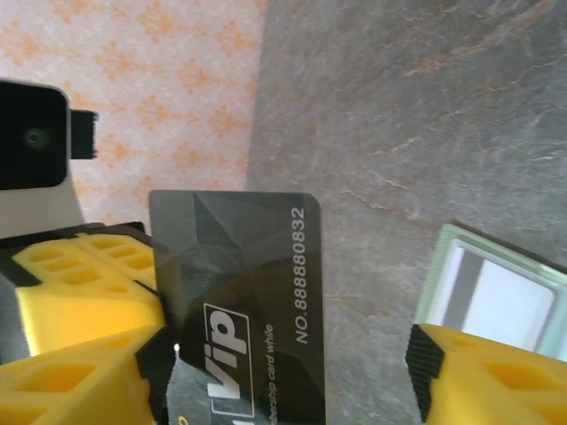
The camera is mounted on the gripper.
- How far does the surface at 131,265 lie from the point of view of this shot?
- Approximately 4.6 inches.
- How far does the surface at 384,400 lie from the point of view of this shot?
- Approximately 10.3 inches.
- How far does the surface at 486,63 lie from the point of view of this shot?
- Approximately 7.5 inches.
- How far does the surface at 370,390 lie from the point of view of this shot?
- Approximately 11.0 inches.
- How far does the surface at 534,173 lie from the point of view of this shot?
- Approximately 6.6 inches.
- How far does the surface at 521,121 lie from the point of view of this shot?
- Approximately 6.8 inches.
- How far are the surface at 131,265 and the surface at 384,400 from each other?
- Approximately 9.1 inches.
